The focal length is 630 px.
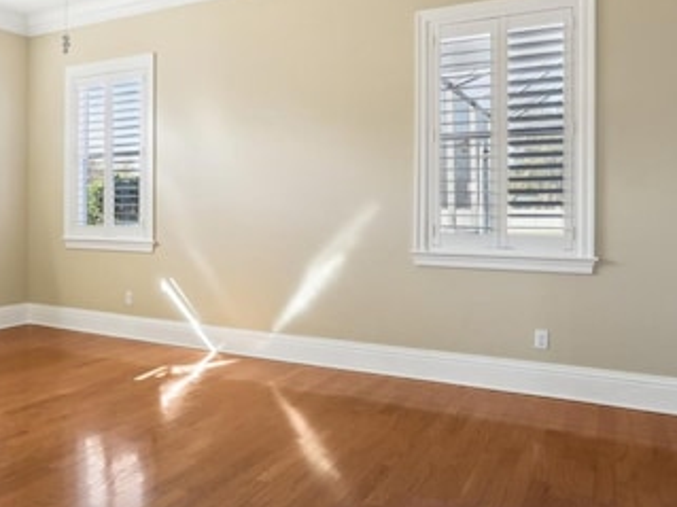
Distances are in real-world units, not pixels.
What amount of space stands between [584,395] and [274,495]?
2293mm

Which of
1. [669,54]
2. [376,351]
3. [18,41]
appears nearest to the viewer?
[669,54]

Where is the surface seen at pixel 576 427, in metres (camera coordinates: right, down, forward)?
(1.22, 0.91, 3.77)

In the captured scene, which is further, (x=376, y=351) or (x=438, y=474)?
(x=376, y=351)

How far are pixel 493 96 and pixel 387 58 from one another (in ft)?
2.55

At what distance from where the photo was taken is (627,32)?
400 cm

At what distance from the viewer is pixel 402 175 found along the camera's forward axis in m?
4.54

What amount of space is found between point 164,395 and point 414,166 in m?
2.26

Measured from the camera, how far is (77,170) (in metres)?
5.72

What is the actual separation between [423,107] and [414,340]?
5.24ft

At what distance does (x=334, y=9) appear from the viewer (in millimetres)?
4644

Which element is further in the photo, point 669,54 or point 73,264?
point 73,264

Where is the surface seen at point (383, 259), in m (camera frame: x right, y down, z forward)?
(0.28, 0.03, 4.62)

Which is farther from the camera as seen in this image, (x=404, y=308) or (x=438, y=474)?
(x=404, y=308)

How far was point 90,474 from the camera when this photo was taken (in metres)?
2.73

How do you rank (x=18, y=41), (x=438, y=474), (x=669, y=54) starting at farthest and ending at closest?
1. (x=18, y=41)
2. (x=669, y=54)
3. (x=438, y=474)

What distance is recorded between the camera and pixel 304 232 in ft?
15.9

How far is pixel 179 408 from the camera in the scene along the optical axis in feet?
12.2

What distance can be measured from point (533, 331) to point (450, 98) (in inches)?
62.3

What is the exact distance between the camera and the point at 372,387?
14.3 feet

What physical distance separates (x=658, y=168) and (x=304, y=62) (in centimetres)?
238

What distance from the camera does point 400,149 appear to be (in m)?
4.53

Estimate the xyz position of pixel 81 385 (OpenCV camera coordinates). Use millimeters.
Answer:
(-1714, 882, 4064)
